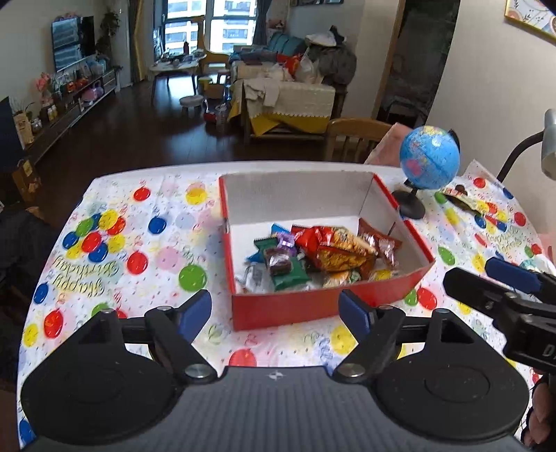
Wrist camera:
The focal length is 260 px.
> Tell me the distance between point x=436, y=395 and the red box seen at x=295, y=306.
approx. 0.9 ft
